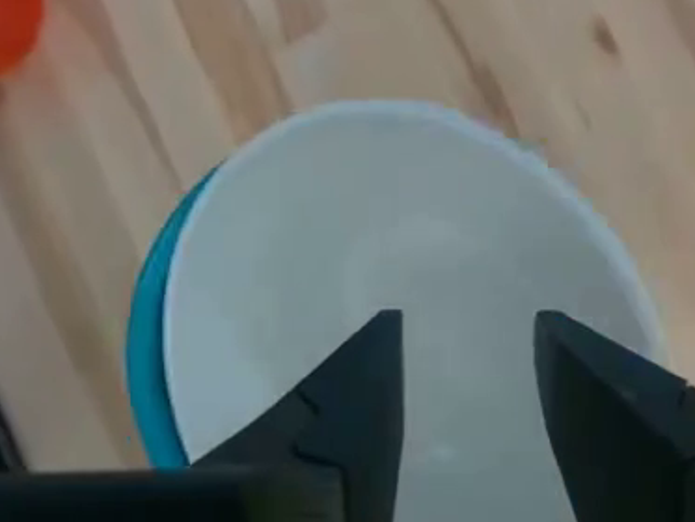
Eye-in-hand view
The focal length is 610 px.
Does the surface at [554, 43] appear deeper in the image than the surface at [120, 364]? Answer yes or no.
No.
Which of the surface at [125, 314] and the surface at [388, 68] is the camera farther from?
It's the surface at [125, 314].
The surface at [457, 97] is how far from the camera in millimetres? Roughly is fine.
Looks like 330 mm.
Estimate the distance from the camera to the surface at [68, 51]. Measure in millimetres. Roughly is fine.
Approximately 409 mm.
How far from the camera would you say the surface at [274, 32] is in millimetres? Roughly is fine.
Estimated at 363 mm.
